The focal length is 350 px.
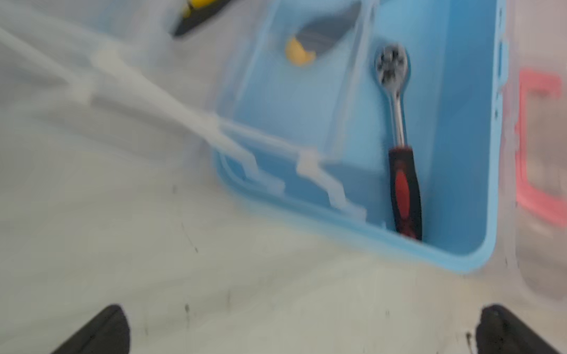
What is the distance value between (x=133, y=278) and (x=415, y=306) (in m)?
0.181

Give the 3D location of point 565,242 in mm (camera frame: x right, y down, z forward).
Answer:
(221, 48, 269)

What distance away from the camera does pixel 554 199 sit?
27.8 centimetres

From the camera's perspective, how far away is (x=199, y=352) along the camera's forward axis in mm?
226

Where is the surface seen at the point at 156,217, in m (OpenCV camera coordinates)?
(-0.081, 0.023, 0.243)

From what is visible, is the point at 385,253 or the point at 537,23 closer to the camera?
the point at 385,253

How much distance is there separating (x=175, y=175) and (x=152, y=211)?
0.025 metres

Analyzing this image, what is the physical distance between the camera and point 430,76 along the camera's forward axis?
0.297 metres

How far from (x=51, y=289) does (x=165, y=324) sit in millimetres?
68

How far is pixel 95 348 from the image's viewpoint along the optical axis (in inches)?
3.53

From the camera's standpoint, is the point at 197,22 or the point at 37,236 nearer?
the point at 197,22

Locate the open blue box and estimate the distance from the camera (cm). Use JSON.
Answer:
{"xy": [457, 98], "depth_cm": 25.6}

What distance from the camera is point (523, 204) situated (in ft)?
0.902

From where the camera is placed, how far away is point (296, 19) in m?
0.299

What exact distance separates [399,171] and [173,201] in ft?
0.519

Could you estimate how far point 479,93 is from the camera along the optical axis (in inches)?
8.99

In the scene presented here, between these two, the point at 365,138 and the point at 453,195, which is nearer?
the point at 453,195

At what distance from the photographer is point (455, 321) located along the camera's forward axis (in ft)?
0.807
